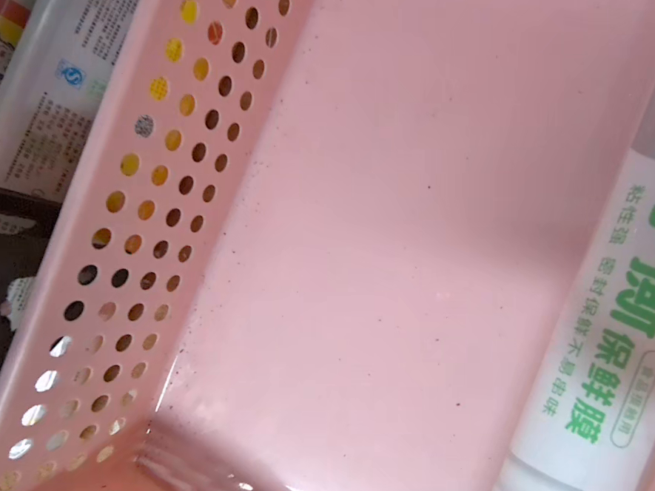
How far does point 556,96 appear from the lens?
0.688 ft

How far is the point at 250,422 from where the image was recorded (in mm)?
254

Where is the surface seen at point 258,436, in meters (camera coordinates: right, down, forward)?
(-0.033, 0.090, 0.251)

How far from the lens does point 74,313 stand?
0.220m

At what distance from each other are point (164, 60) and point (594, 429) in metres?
0.200

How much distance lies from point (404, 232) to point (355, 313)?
1.68 inches

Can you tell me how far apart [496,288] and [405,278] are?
0.137 feet

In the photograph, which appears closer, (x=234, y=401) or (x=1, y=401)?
(x=1, y=401)

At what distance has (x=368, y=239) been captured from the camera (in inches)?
9.39

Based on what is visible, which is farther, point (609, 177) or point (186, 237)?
point (186, 237)

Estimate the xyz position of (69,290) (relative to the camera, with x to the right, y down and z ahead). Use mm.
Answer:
(-98, 18, 212)

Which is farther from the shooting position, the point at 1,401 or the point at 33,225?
the point at 33,225

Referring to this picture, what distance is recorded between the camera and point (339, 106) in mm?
253

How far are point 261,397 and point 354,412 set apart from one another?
0.165ft

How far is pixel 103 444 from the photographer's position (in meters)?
0.252

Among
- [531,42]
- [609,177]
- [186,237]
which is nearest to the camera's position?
[609,177]

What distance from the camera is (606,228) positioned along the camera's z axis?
0.164m

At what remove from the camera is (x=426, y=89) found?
235 mm

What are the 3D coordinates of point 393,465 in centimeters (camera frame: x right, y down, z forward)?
(3.1, 9.5, 22.0)

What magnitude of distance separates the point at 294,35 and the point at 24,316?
165 mm

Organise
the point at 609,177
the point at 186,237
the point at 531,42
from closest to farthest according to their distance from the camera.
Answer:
1. the point at 609,177
2. the point at 531,42
3. the point at 186,237

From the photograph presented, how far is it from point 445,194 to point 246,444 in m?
0.152

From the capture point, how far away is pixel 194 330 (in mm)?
273
